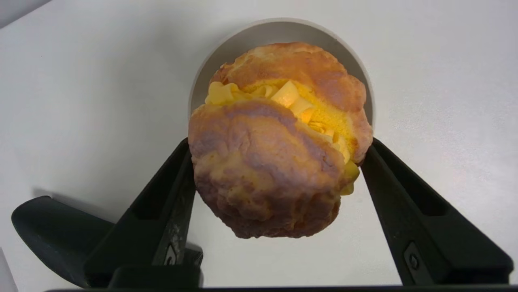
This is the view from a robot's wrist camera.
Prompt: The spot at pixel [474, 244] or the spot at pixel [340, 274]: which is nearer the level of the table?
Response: the spot at pixel [340, 274]

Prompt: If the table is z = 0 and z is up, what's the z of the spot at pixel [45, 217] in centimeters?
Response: 3.6 centimetres

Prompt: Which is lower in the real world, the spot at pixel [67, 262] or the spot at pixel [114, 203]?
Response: the spot at pixel [114, 203]

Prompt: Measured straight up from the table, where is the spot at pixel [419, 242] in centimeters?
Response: 13.7 centimetres

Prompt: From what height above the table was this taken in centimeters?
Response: 21.8 centimetres

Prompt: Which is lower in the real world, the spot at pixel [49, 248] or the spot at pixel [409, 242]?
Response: the spot at pixel [49, 248]

